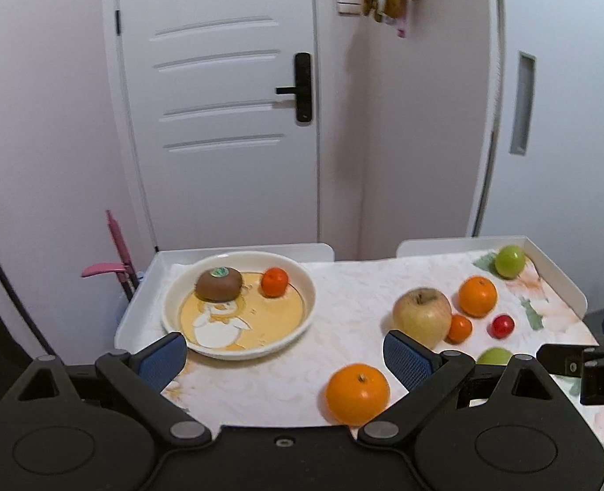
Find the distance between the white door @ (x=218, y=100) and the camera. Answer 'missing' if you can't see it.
1.135 m
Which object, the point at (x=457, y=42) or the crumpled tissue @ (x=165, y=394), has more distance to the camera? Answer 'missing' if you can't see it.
missing
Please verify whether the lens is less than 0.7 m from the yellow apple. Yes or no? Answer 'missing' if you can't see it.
Yes
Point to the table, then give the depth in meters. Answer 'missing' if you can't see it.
(x=360, y=271), 0.484 m
